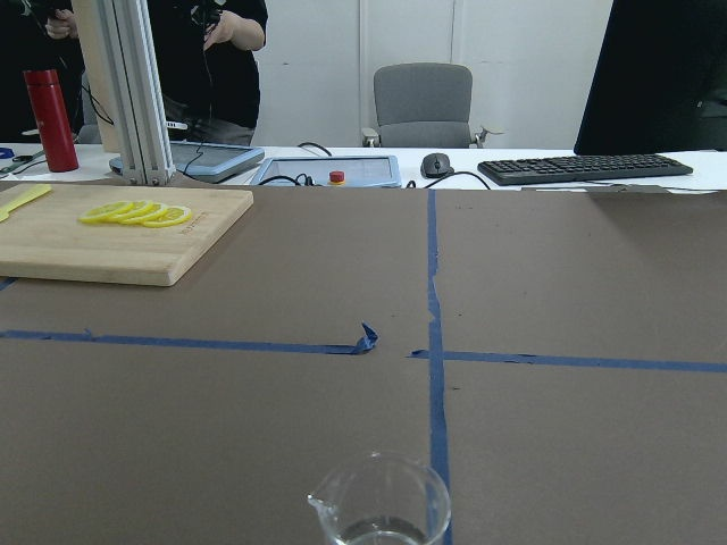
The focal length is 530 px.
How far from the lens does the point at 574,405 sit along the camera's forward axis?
33.3 cm

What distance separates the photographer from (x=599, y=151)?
763 mm

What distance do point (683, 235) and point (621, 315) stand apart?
0.220 meters

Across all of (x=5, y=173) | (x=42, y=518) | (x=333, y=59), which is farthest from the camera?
(x=333, y=59)

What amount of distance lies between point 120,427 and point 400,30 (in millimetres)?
2417

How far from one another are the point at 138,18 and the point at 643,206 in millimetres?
675

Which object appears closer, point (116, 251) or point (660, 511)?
point (660, 511)

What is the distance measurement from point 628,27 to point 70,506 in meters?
0.768

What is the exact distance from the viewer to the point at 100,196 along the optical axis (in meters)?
0.659

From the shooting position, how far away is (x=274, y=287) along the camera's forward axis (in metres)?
0.478

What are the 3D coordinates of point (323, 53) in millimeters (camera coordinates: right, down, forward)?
(-196, -1018, 2463)

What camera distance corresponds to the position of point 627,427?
315 mm

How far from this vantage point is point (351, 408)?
1.090ft

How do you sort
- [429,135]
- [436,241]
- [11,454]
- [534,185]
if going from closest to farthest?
[11,454] → [436,241] → [534,185] → [429,135]

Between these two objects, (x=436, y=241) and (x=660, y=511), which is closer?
(x=660, y=511)

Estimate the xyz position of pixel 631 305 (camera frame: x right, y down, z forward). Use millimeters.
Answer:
(225, 30, 444)

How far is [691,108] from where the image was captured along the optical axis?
75.7 centimetres

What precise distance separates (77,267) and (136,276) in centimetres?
5.7

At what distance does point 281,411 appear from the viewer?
329mm

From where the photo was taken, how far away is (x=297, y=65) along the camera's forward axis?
2.496 metres

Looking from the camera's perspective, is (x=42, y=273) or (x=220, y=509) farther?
(x=42, y=273)

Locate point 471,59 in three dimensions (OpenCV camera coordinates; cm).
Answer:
(49.6, -97.9, 243.2)

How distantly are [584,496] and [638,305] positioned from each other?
22.7cm
